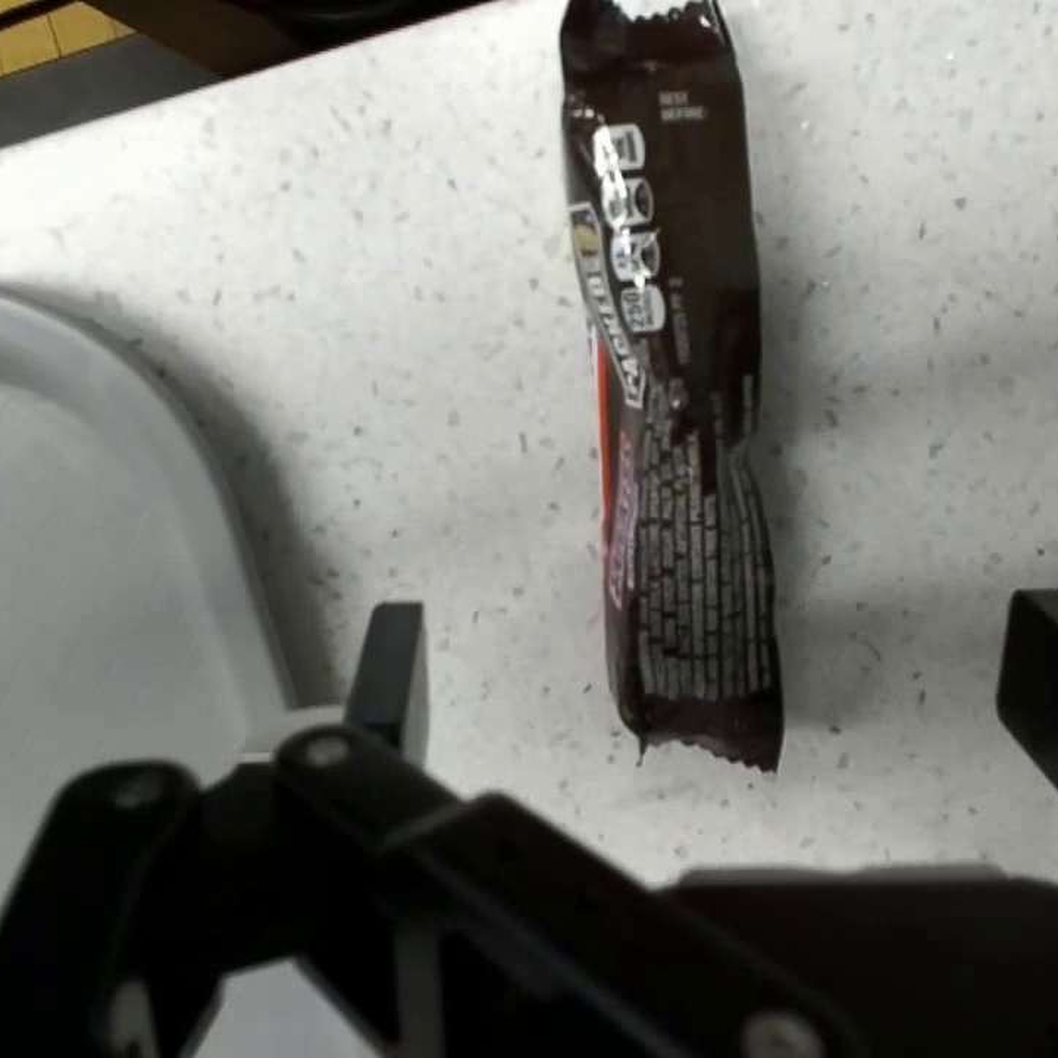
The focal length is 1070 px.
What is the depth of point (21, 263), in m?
0.21
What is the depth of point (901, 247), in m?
0.20
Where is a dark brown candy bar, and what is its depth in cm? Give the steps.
Position in the image: (688, 397)
Opposite edges: (598, 392), (761, 378)
Size in pixels = sqrt((761 - 598)^2 + (392 - 378)^2) = 164 px
True size ≈ 2.8 cm
Distance from the camera = focal length * true size / size in pixels = 1070 * 2.8 / 164 = 18.3 cm
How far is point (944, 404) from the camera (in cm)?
20.7
